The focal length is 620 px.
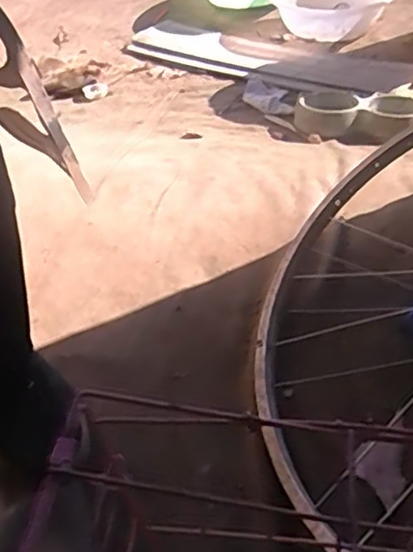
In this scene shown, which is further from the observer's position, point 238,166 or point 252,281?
point 238,166

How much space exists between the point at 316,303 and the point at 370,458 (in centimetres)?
17.7

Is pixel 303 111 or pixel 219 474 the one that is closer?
pixel 219 474

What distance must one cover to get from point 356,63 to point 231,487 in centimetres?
108.2

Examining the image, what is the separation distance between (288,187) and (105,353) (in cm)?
38.6

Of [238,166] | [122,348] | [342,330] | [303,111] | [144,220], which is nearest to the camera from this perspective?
[342,330]

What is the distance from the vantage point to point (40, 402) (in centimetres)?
70.3

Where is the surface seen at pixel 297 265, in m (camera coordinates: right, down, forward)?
(0.116, -0.017, 0.800)

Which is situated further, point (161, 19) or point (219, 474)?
point (161, 19)

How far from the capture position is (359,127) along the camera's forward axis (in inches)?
46.59

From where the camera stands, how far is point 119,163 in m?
1.118

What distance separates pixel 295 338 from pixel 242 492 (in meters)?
0.182

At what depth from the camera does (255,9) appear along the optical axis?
5.345 ft

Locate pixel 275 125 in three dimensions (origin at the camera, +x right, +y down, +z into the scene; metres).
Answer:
(0.142, -0.309, 1.231)

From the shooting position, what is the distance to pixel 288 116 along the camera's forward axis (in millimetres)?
1275

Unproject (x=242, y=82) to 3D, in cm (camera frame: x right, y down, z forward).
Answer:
(8.6, -45.2, 139.5)

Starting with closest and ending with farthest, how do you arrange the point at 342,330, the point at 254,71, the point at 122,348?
the point at 342,330
the point at 122,348
the point at 254,71

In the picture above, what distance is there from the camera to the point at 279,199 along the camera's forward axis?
3.156 feet

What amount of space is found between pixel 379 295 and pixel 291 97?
2.349 ft

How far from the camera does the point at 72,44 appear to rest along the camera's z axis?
1.695 m

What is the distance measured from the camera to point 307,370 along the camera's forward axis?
74.0 cm

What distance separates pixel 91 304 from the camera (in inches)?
33.49

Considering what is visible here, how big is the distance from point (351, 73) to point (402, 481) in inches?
38.66
